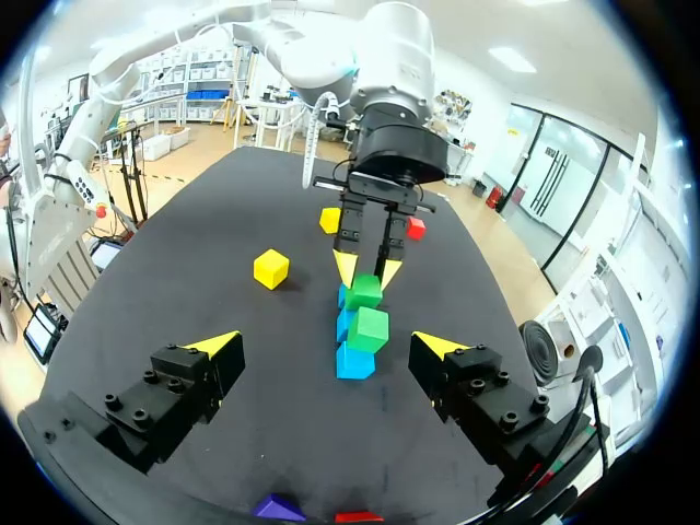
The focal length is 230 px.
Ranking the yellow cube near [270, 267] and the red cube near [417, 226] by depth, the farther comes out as the red cube.
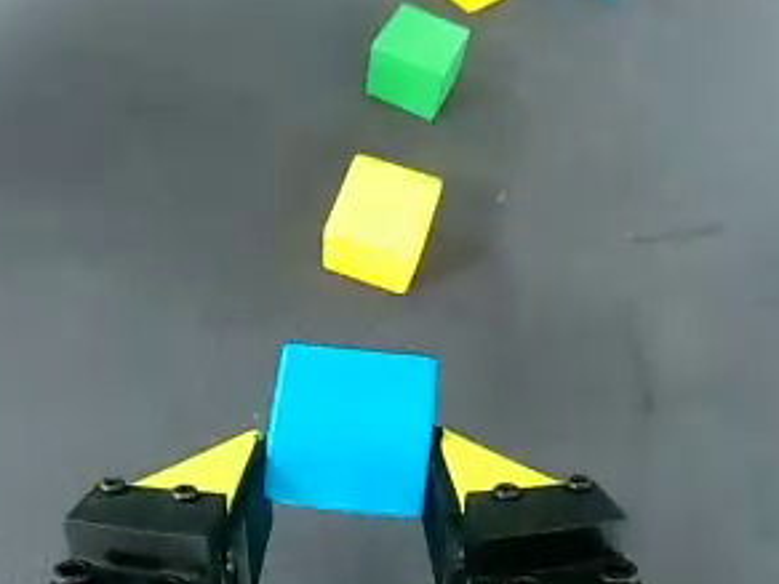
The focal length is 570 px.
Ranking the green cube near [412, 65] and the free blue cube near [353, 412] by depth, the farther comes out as the green cube.
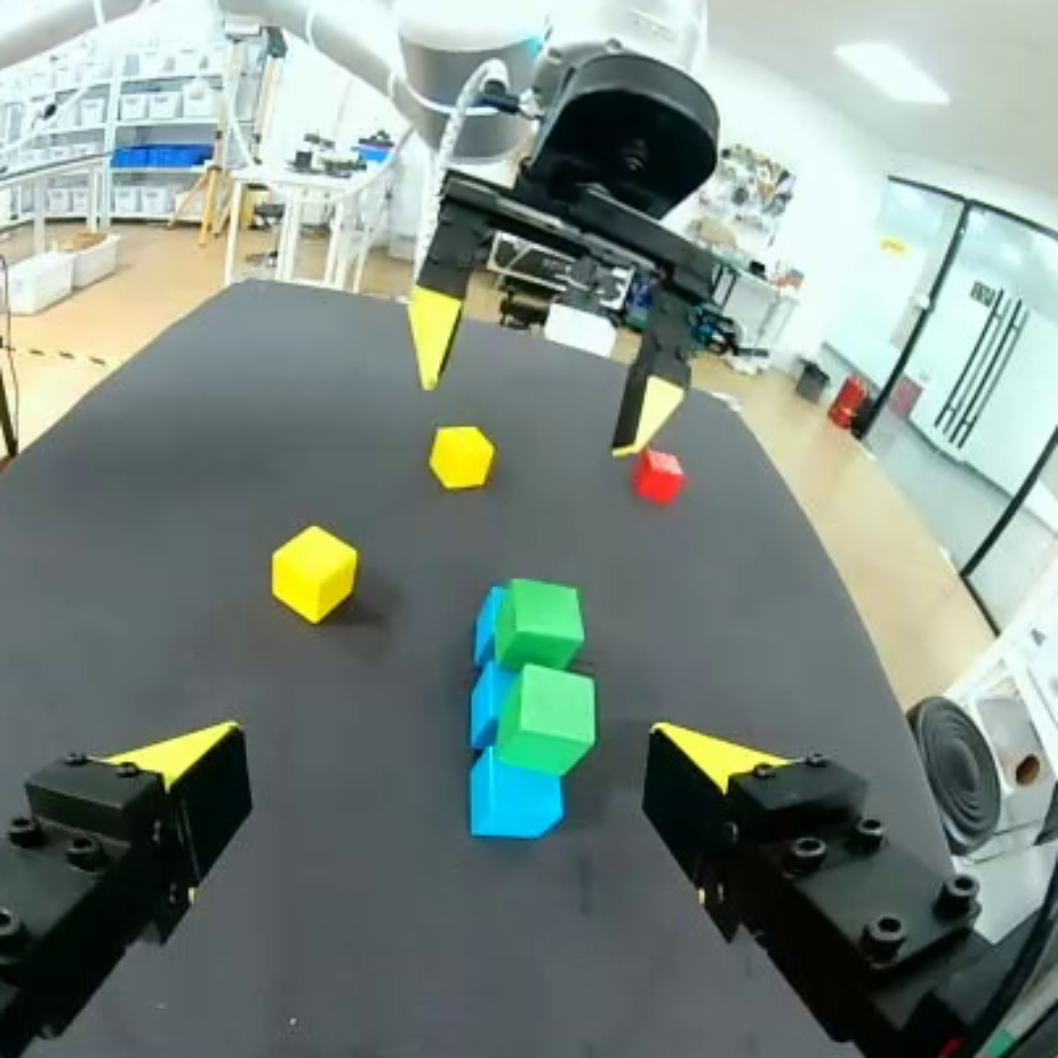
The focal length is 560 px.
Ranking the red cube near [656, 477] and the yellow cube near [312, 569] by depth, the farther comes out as the red cube.
